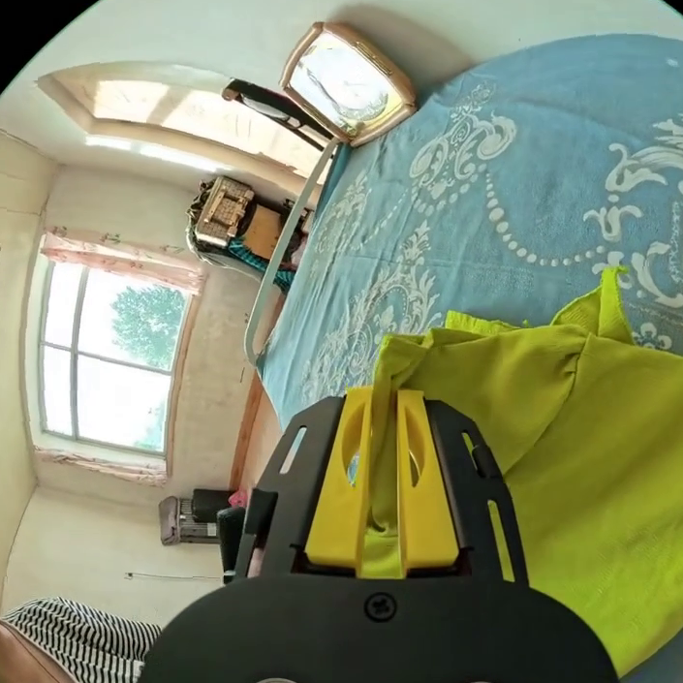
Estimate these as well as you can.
how far is the spot at pixel (181, 232) from the spot at pixel (193, 497) in real life around 13.9 feet
how far is the spot at pixel (266, 232) from the spot at pixel (225, 469) in real life around 13.1 feet
how far is the spot at pixel (241, 467) from the spot at pixel (179, 496) in real life around 4.6 feet
What's the distance from my viewpoint to the spot at pixel (225, 469)? around 14.5 feet
For this image, is the spot at pixel (266, 232) less than 20 feet away from the camera? yes
For this image, determine the depth of the spot at pixel (197, 260). around 11.4 feet
